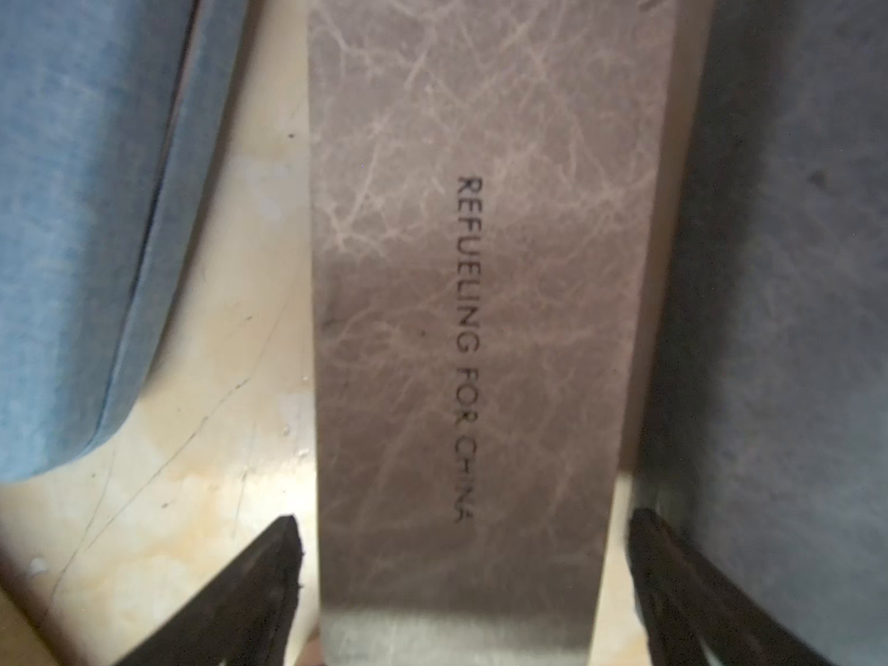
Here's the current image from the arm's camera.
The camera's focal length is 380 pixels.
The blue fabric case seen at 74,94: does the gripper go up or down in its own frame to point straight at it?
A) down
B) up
B)

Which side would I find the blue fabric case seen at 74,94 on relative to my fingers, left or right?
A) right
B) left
B)

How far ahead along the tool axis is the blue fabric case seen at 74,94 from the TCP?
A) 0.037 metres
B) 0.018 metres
B)

